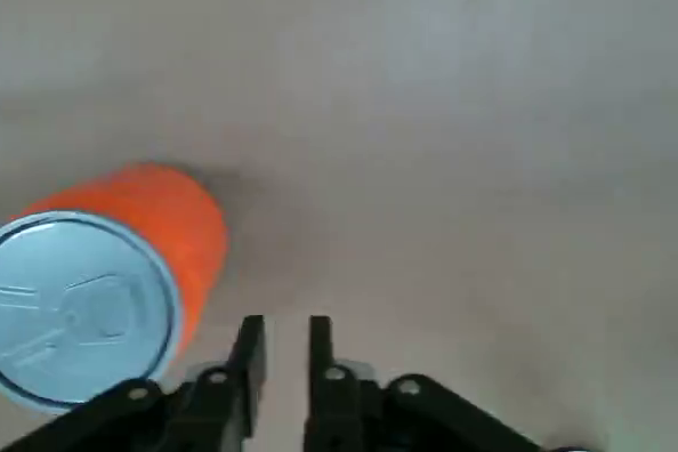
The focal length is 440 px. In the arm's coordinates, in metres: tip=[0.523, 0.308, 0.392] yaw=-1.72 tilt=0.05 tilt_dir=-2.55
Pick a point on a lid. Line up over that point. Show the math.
Lid: pixel (67, 306)
Where the gripper would land: (296, 176)
Offset right in the picture: about -0.175 m
Offset up in the picture: about -0.068 m
Picture right, in the arm's axes = (cos(yaw), sin(yaw)) = (cos(-1.72), sin(-1.72)) = (-0.149, -0.989)
Picture up, in the arm's axes = (-sin(yaw), cos(yaw)) = (0.989, -0.149)
Move = offset right * picture right + offset up * picture up = -0.175 * (-0.149, -0.989) + (-0.068) * (0.989, -0.149) = (-0.041, 0.183) m
New position = tip + move = (0.523, 0.308) + (-0.041, 0.183) = (0.482, 0.491) m
Length of the move = sqrt((-0.041)^2 + 0.183^2) = 0.188 m
Lined up to begin with (within 0.02 m)? 0.188 >= 0.02, so no
